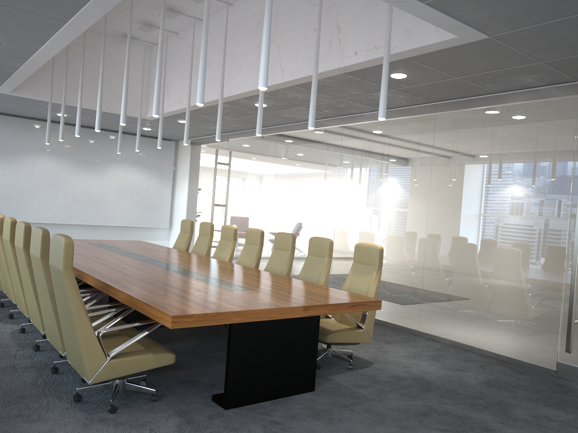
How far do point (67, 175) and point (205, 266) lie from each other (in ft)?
25.0

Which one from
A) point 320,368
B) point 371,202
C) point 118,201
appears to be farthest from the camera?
point 118,201

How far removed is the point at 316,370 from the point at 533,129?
4.01m

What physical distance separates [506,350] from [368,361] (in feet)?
6.22

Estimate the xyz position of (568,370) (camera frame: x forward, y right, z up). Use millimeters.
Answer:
(5846, 3260, -1796)

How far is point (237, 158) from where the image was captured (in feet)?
38.8

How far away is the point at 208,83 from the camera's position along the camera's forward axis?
8.59 m

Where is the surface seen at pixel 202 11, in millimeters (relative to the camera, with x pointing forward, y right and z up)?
(8487, -1469, 3479)

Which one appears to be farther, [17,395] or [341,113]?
[341,113]

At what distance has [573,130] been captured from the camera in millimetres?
5930

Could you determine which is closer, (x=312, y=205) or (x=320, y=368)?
(x=320, y=368)

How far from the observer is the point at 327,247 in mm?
6597

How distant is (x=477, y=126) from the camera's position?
6.93m

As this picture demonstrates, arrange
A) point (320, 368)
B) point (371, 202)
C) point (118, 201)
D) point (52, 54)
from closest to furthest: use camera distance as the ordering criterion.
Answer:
point (320, 368)
point (52, 54)
point (371, 202)
point (118, 201)

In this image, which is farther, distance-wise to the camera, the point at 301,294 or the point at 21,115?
the point at 21,115

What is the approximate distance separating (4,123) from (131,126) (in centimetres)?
286

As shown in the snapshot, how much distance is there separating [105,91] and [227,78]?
11.3 ft

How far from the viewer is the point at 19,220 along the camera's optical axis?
1202 centimetres

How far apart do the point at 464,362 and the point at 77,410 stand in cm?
450

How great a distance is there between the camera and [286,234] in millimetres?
7304

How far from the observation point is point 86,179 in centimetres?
1291

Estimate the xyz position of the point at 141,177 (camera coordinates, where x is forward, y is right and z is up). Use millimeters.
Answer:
(13803, -4070, 1066)

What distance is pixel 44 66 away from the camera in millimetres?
9459
